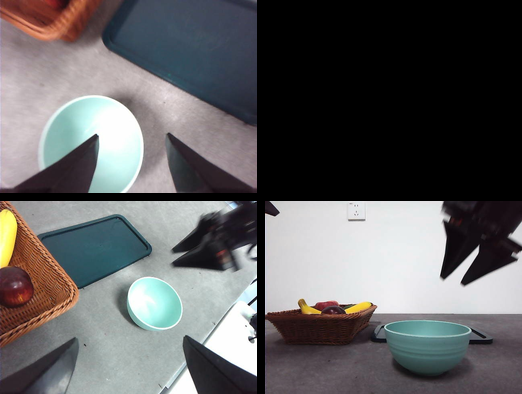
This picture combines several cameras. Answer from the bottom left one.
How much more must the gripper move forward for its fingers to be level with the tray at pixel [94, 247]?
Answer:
Approx. 36.9 cm.
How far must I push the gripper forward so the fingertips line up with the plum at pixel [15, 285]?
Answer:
Approx. 16.5 cm.
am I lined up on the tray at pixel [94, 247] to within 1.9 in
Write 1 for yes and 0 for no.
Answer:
0
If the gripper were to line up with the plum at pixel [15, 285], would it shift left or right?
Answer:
Left.
